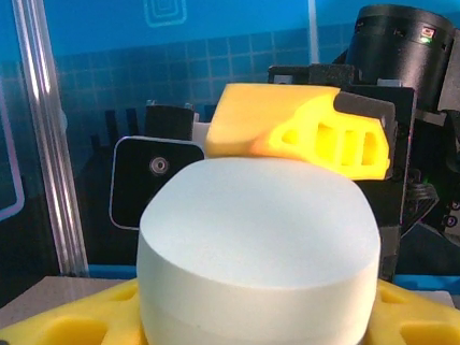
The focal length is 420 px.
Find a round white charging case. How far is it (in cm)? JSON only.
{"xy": [259, 255], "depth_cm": 5.9}
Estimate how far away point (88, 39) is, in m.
0.751
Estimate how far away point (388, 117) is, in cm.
13.4
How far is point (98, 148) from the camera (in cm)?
78.8
